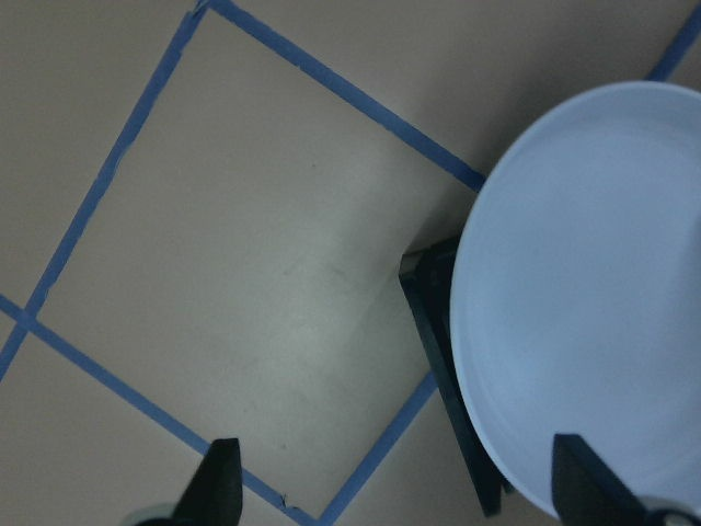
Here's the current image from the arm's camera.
Where along the depth axis is the blue plate near <592, 296>, counting from the camera? No need to be exact.

Approx. 28 centimetres

How far from the camera would you say the point at <85, 352> is? No need to be exact.

Approx. 34 centimetres

How far is the point at <670, 494> from me, looking through this camera? No need to be exact.

Approx. 25 centimetres

Is the point at <134, 323> nearer to the camera than the point at <604, 397>, or the other way round?

The point at <604, 397>

